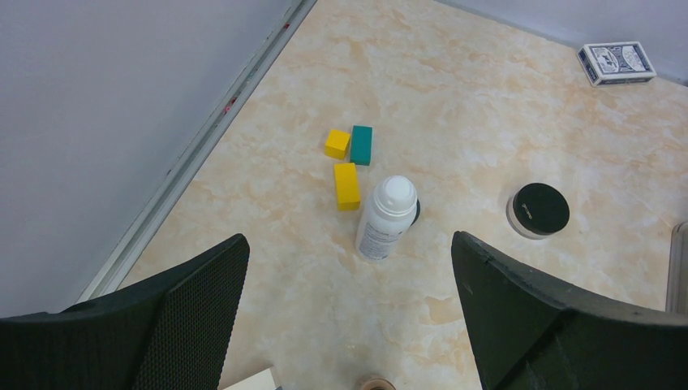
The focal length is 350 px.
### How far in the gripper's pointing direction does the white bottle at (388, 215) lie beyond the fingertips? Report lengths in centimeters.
8 cm

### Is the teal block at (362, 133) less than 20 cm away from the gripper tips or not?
no

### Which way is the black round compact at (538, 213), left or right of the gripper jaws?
right

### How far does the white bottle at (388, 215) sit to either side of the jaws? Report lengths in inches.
1 in right

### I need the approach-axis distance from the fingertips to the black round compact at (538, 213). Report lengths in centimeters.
16 cm

